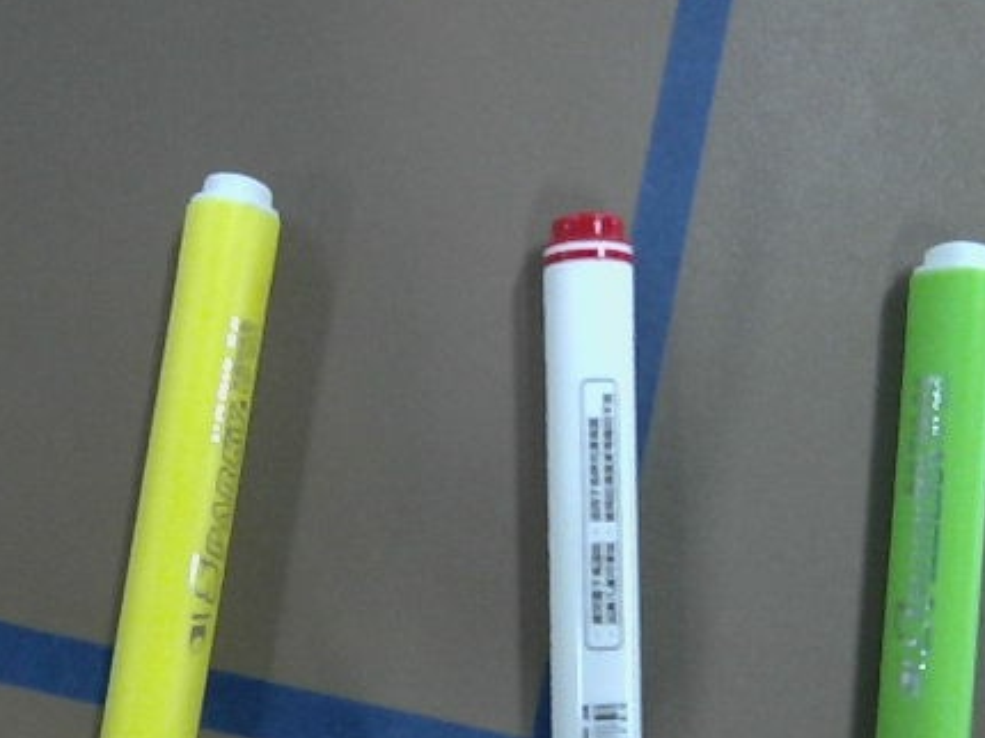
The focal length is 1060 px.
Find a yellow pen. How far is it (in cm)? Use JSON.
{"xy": [232, 225], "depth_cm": 17.7}
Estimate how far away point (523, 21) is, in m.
0.196
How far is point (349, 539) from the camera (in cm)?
18.6
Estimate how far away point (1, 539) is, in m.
0.183
